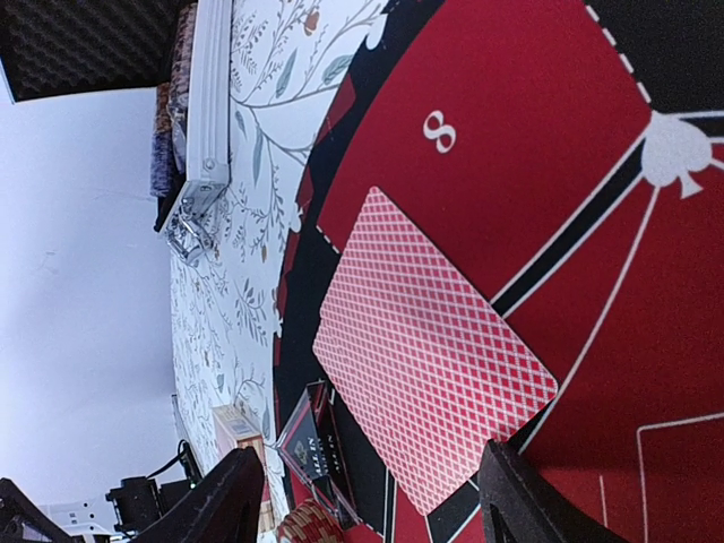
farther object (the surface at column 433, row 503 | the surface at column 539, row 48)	the surface at column 433, row 503
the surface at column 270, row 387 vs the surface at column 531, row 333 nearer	the surface at column 531, row 333
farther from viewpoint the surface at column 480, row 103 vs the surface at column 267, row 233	the surface at column 267, row 233
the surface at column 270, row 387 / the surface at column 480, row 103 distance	19.6 centimetres
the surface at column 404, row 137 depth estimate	11.7 centimetres
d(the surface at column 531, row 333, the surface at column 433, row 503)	7.1 centimetres
